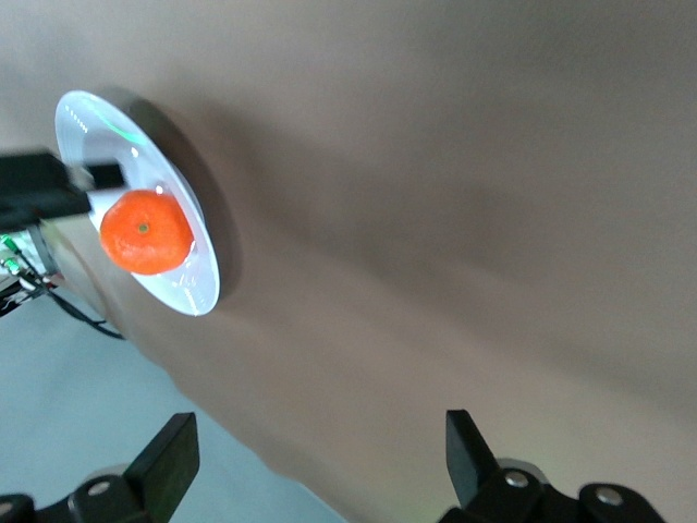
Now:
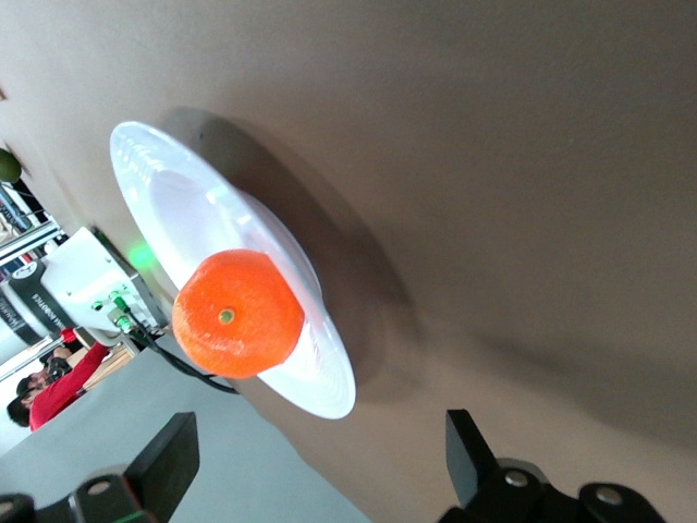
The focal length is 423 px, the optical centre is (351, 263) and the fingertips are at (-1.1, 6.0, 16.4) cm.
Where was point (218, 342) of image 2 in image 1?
[132, 244]
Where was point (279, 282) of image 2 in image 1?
[179, 212]
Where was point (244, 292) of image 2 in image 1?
[156, 214]
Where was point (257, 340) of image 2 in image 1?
[163, 246]
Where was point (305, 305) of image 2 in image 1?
[194, 230]
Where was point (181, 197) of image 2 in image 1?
[109, 148]
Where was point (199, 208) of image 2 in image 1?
[122, 158]
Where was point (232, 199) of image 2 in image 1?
[154, 152]
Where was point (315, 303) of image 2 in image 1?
[200, 228]
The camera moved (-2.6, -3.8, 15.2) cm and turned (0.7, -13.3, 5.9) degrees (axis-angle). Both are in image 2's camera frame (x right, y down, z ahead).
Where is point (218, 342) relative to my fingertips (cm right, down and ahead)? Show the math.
Match in image 1: (132, 244)
Lens distortion: small
With the camera's turn undone = (132, 244) rotated by (-0.7, 13.3, -5.9) degrees = (244, 266)
Disparity in y = 266 - 342 = -76 px
Pixels from centre = 266 - 263 = 3 px
Depth = (focal length * move down - pixels from centre * move ahead) / disparity = (423 * (-3.8) - 3 * 15.2) / (-76) = (-1607.4 - 45.6) / (-76) = -1653 / (-76) = 21.8 cm
Right of the camera = (x - centre x) * depth / focal length = (218 - 351) * 21.8 / 423 = -6.9 cm
Down from the camera = (y - centre y) * depth / focal length = (342 - 263) * 21.8 / 423 = 4.1 cm
From the fingertips = (right, down, depth) - fingertips = (-6.9, 4.1, 21.8) - (-1.1, 6.0, 16.4) = (-5.8, -1.9, 5.4) cm
If I closed now, would that point be between the fingertips? no
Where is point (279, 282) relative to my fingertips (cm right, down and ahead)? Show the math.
Match in image 1: (179, 212)
Lens distortion: small
With the camera's turn undone = (179, 212) rotated by (-0.7, 13.3, -5.9) degrees = (282, 232)
Disparity in y = 232 - 282 = -50 px
Pixels from centre = 232 - 263 = -31 px
Depth = (focal length * move down - pixels from centre * move ahead) / disparity = (423 * (-3.8) - (-31) * 15.2) / (-50) = (-1607.4 - (-471.2)) / (-50) = -1136.2 / (-50) = 22.7 cm
Right of the camera = (x - centre x) * depth / focal length = (279 - 351) * 22.7 / 423 = -3.9 cm
Down from the camera = (y - centre y) * depth / focal length = (282 - 263) * 22.7 / 423 = 1.0 cm
From the fingertips = (right, down, depth) - fingertips = (-3.9, 1.0, 22.7) - (-1.1, 6.0, 16.4) = (-2.8, -5.0, 6.3) cm
If I closed now, would that point be between the fingertips? no
